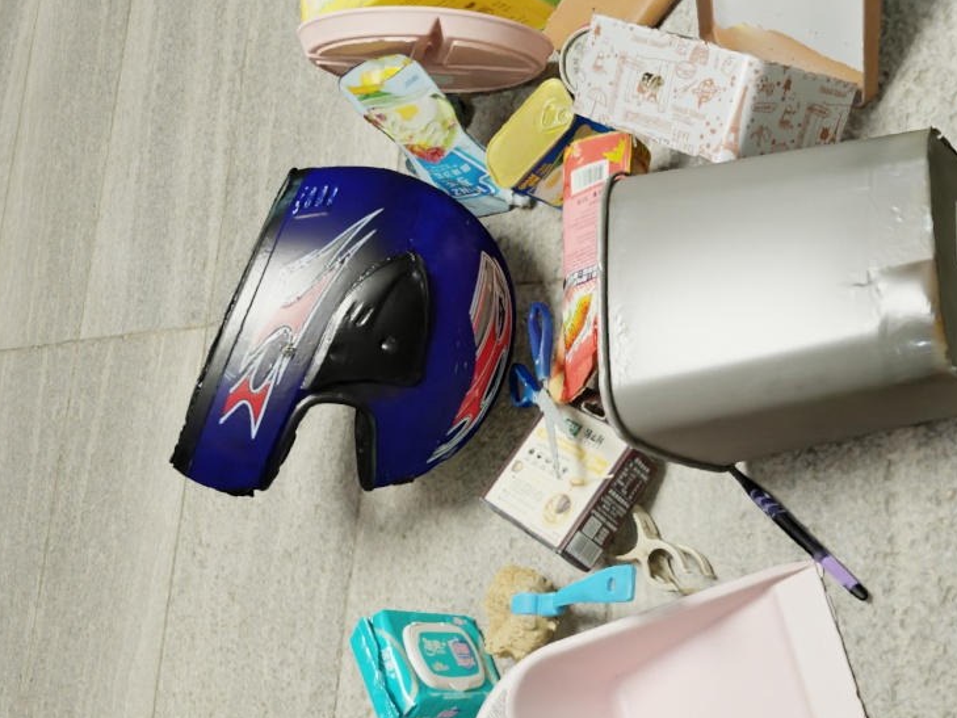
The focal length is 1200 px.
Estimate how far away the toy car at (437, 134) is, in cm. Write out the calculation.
Edge pixels: (432, 88), (432, 171)
Real span across the line of sight ≈ 8.3 cm
Apparent span = 171 - 88 = 83 px
Depth = focal length × real span / apparent span = 1200 × 8.3 / 83 = 120.0 cm
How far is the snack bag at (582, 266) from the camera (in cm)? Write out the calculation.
Edge pixels: (595, 134), (583, 392)
Real span across the line of sight ≈ 20.8 cm
Apparent span = √((595 - 583)² + (392 - 134)²) = 258 px
Depth = focal length × real span / apparent span = 1200 × 20.8 / 258 = 96.7 cm
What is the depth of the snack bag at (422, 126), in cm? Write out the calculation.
Edge pixels: (366, 60), (498, 213)
Real span across the line of sight ≈ 18.3 cm
Apparent span = √((498 - 366)² + (213 - 60)²) = 202 px
Depth = focal length × real span / apparent span = 1200 × 18.3 / 202 = 108.7 cm
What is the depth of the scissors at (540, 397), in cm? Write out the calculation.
Edge pixels: (533, 302), (567, 480)
Real span across the line of sight ≈ 14.5 cm
Apparent span = √((567 - 533)² + (480 - 302)²) = 181 px
Depth = focal length × real span / apparent span = 1200 × 14.5 / 181 = 96.1 cm
